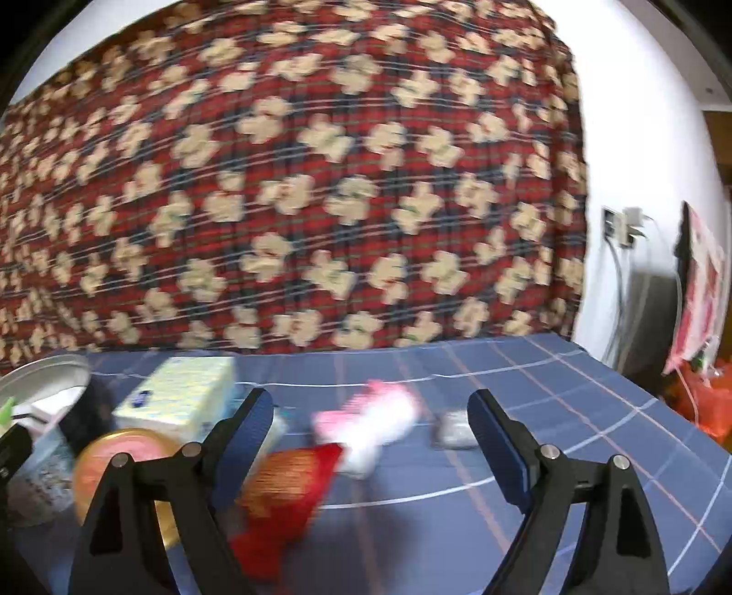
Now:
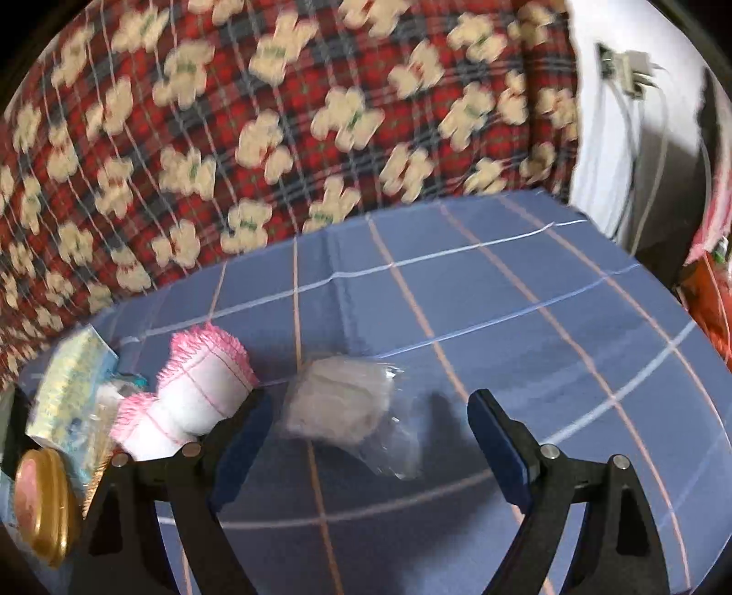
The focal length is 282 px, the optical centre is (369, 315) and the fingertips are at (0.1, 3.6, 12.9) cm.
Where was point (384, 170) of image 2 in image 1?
[458, 313]
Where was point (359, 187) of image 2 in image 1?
[442, 323]
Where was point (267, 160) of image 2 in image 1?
[389, 288]
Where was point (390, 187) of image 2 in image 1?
[459, 325]
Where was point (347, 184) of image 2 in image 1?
[434, 319]
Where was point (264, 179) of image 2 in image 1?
[383, 300]
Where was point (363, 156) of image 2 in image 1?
[448, 301]
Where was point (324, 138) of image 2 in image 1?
[428, 282]
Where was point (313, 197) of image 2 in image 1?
[411, 322]
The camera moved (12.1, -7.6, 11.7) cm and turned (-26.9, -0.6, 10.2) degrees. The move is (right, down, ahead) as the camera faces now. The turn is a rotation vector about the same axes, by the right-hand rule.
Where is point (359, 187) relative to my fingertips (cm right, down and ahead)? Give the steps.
In image 1: (442, 323)
Lens distortion: small
Without the rotation = (442, 323) rotated by (26.9, 0.6, -10.2) degrees = (441, 166)
Disparity in x = 441 − 359 = 82 px
Pixels from centre = 441 − 369 = 72 px
Depth = (focal length × move right − pixels from centre × move ahead) / disparity = (282 × 12.1 − 72 × 11.7) / 82 = (3412.2 − 842.4) / 82 = 2569.8 / 82 = 31.3 cm
Right of the camera ≈ -1.1 cm
Down from the camera ≈ -15.3 cm
Offset = (right, down, depth) − fingertips = (-1.1, -15.3, 31.3) − (0.1, 3.6, 12.9) = (-1.2, -18.9, 18.4) cm
Between the fingers? no
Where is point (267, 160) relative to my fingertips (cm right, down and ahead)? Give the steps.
In image 1: (389, 288)
Lens distortion: too large to triangulate
Estimated depth ≈ 25.9 cm
Right of the camera ≈ -11.1 cm
Down from the camera ≈ -16.9 cm
Offset = (right, down, depth) − fingertips = (-11.1, -16.9, 25.9) − (0.1, 3.6, 12.9) = (-11.2, -20.5, 13.0) cm
Between the fingers? no
